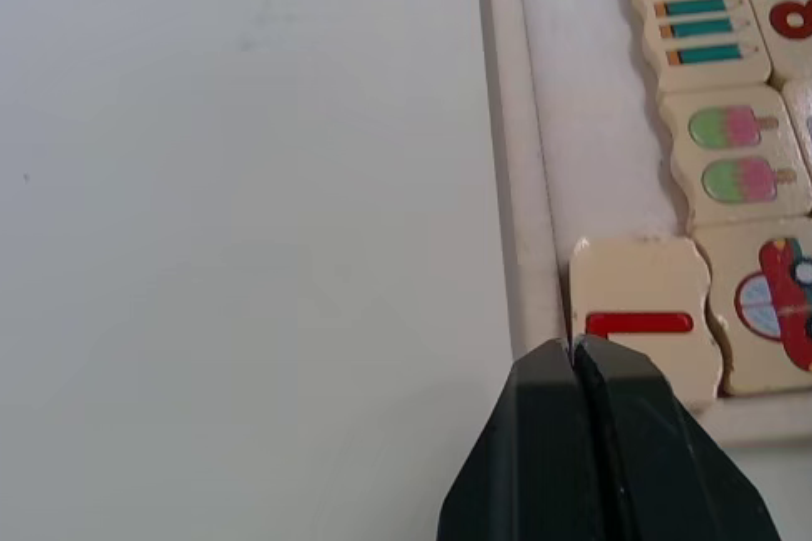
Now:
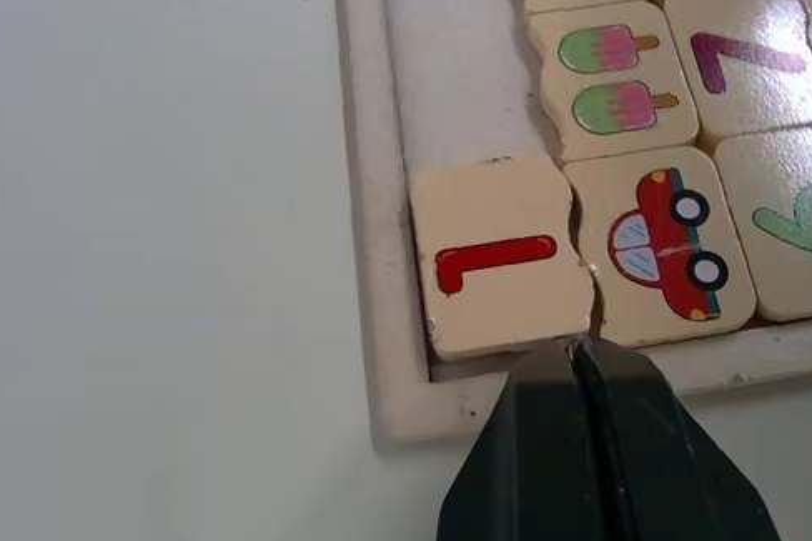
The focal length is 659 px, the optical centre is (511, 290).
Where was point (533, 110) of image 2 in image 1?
[665, 179]
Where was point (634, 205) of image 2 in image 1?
[758, 268]
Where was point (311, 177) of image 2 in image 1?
[471, 228]
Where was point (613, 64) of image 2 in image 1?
[737, 140]
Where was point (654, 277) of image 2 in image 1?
[776, 332]
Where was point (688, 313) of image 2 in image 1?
[806, 366]
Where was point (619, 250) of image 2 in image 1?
[745, 307]
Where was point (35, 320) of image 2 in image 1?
[236, 339]
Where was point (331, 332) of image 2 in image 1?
[490, 364]
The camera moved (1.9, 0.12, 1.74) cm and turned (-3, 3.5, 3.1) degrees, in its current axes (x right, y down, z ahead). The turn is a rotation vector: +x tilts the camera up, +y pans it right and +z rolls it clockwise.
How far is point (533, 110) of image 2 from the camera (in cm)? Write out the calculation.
In image 1: (665, 179)
Lens distortion: small
Corrected for the turn = (665, 179) rotated by (3, -3.5, -3.1) degrees = (617, 138)
Disparity in x = 617 - 533 = 84 px
Pixels from centre = 617 - 511 = 106 px
Depth = (focal length × move right - pixels from centre × move ahead) / disparity = (659 × 1.9 - 106 × 1.74) / 84 = (1252.1 - 184.44) / 84 = 1067.66 / 84 = 12.7 cm
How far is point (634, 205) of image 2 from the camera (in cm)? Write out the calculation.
In image 1: (758, 268)
Lens distortion: small
Corrected for the turn = (758, 268) rotated by (3, -3.5, -3.1) degrees = (711, 222)
Disparity in x = 711 - 634 = 77 px
Pixels from centre = 711 - 511 = 200 px
Depth = (focal length × move right - pixels from centre × move ahead) / disparity = (659 × 1.9 - 200 × 1.74) / 77 = (1252.1 - 348) / 77 = 904.1 / 77 = 11.7 cm
